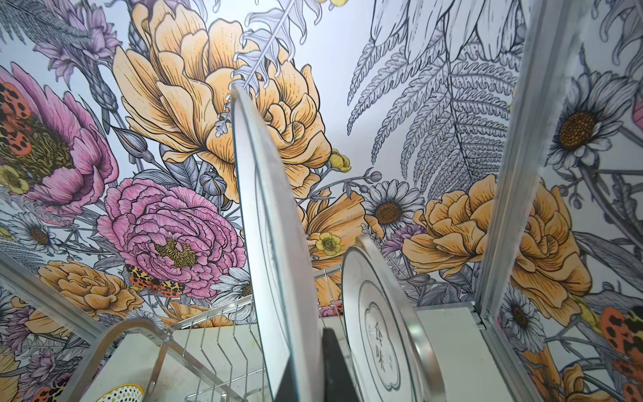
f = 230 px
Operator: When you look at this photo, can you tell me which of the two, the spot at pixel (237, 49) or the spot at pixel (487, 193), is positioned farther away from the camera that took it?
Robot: the spot at pixel (487, 193)
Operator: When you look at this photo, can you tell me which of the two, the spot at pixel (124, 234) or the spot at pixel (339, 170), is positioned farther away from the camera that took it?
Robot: the spot at pixel (124, 234)
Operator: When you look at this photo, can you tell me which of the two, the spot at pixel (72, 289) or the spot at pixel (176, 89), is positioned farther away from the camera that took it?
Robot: the spot at pixel (72, 289)
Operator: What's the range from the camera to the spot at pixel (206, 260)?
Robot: 0.565 meters
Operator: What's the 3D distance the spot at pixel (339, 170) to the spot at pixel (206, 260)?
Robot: 0.396 meters
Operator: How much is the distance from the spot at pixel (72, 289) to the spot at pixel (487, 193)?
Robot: 1.107 meters
